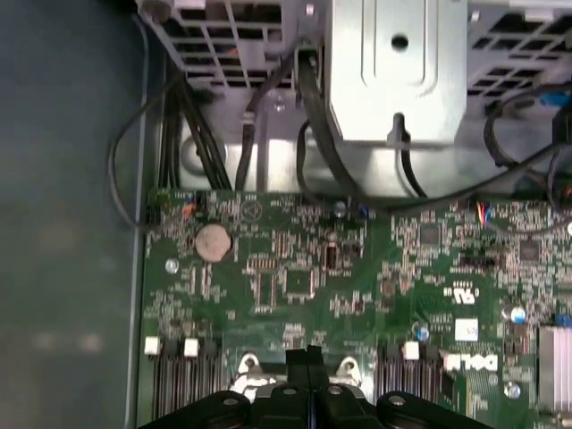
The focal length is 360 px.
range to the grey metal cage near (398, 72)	4.9 in.
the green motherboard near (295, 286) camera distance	7.9 in.
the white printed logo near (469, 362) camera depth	7.9 in.
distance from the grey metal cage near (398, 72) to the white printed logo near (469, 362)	6.5 in.
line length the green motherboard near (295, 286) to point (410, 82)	4.8 in.
